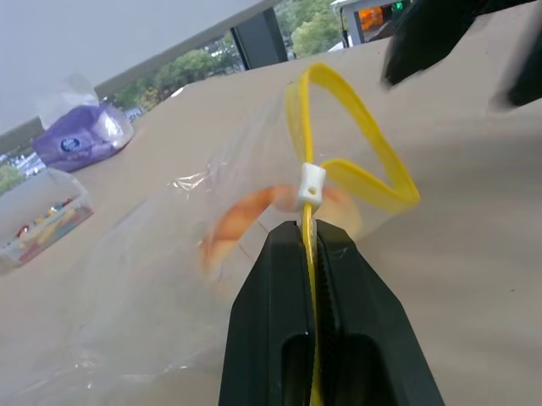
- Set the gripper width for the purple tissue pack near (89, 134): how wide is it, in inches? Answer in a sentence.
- The width across the purple tissue pack near (89, 134) works out to 3.2 inches.
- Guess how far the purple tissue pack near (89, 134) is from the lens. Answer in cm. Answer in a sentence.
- From where the picture was taken, the purple tissue pack near (89, 134) is about 49.7 centimeters away.
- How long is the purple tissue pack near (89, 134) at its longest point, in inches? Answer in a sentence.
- Physically, the purple tissue pack near (89, 134) is about 5.4 inches in length.
